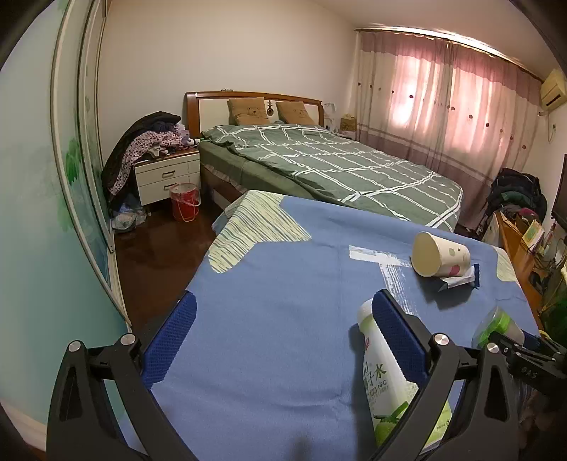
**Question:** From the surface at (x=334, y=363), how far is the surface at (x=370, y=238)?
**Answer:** About 21.6 centimetres apart.

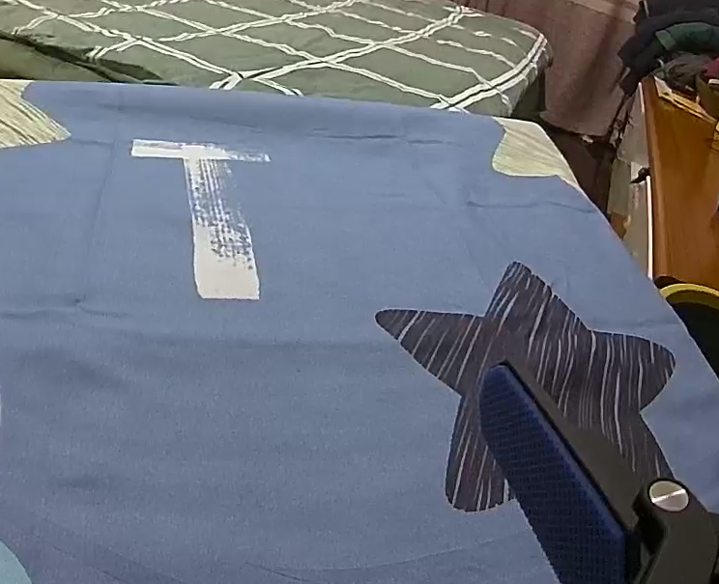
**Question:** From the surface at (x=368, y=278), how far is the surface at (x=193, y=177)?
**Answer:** About 17.0 centimetres apart.

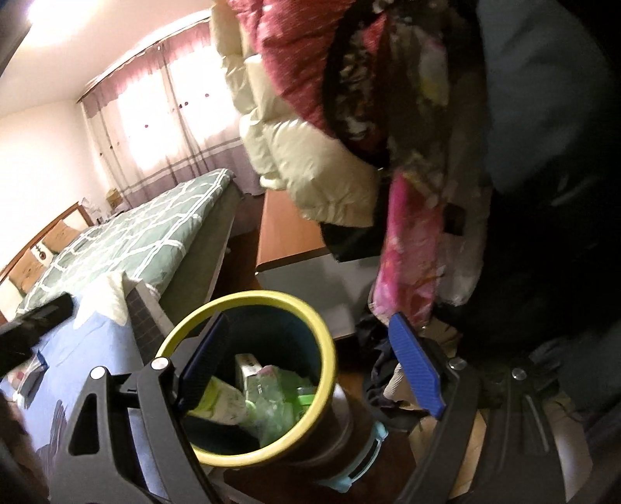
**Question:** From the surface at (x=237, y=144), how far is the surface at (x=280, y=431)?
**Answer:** About 285.5 centimetres apart.

